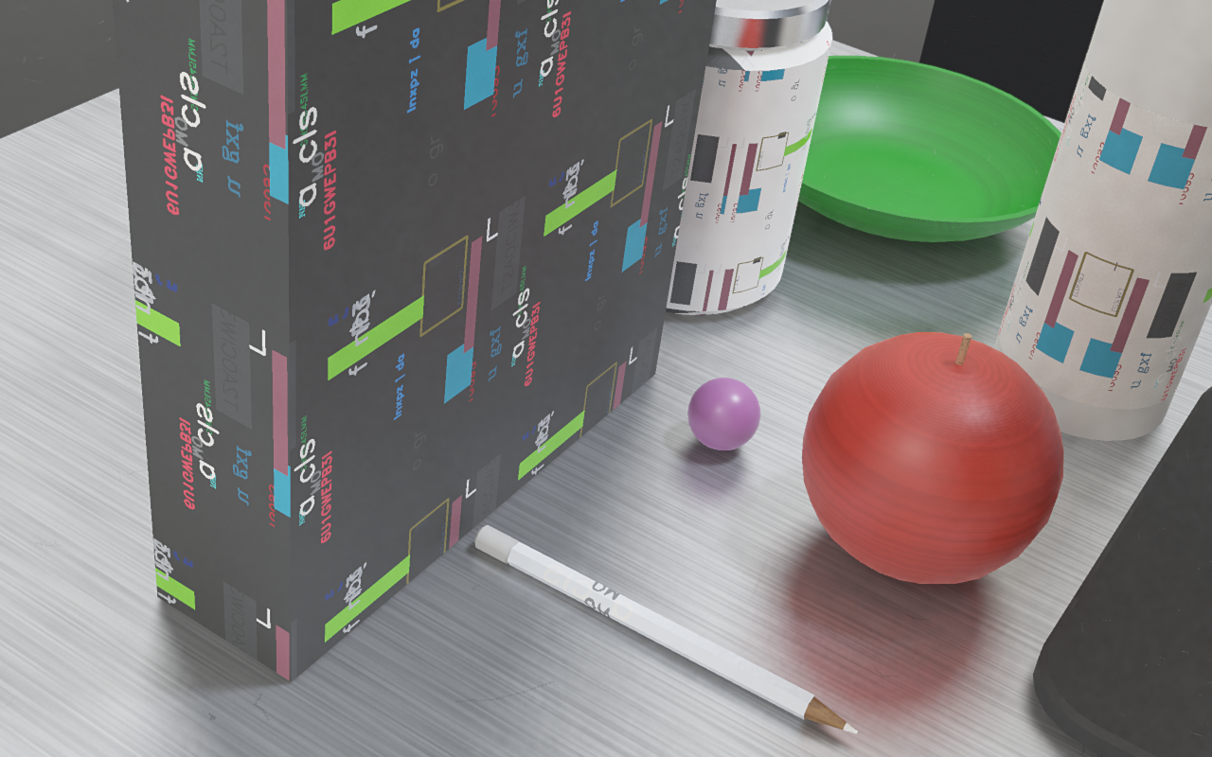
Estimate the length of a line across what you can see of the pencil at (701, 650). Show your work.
Real size ~ 13.2 cm
Opposite edges: (477, 533), (857, 732)
Apparent size = sqrt((857 - 477)**2 + (732 - 533)**2) = 429 px
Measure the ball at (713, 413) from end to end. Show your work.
Real size ~ 2.5 cm
Opposite edges: (687, 413), (760, 413)
Apparent size = 760 - 687 = 73 px
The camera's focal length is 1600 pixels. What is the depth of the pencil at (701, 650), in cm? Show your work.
Distance = focal length * real size / apparent size = 1600 * 13.2 / 429 = 49.2 cm
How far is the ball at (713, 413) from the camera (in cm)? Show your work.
Distance = focal length * real size / apparent size = 1600 * 2.5 / 73 = 54.8 cm
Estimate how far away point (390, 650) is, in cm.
46.9
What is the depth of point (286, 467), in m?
0.407
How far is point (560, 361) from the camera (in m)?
0.517
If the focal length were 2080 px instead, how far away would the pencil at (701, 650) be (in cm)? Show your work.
Distance = focal length * real size / apparent size = 2080 * 13.2 / 429 = 64.0 cm
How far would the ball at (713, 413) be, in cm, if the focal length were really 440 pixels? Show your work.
Distance = focal length * real size / apparent size = 440 * 2.5 / 73 = 15.1 cm
